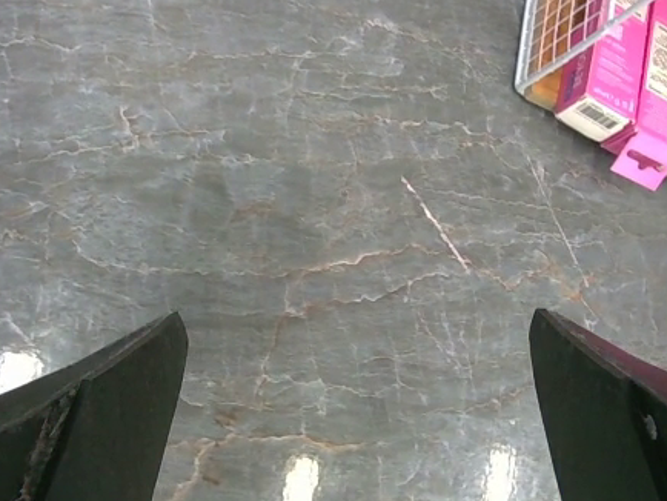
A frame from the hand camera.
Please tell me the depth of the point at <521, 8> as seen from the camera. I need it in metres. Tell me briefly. The depth of the point at <521, 8> is 0.401m.
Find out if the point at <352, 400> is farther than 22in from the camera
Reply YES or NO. NO
